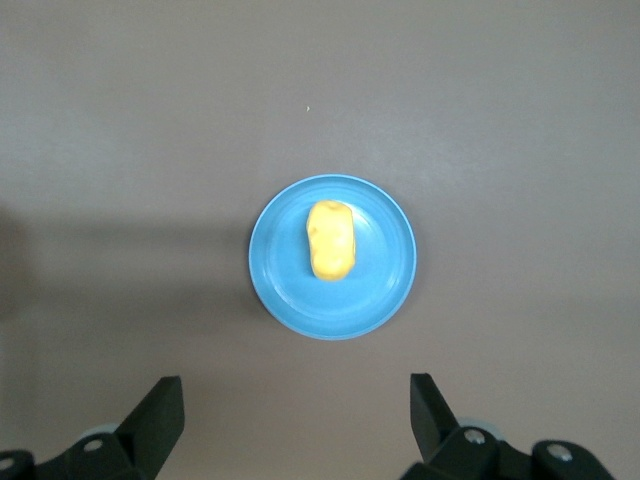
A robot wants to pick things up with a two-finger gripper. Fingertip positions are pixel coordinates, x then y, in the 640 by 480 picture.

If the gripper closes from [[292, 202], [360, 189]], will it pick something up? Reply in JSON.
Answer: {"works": false, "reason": "slips"}

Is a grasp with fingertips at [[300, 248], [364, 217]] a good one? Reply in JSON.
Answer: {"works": true}

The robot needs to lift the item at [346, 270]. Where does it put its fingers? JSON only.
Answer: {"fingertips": [[300, 241], [362, 236]]}

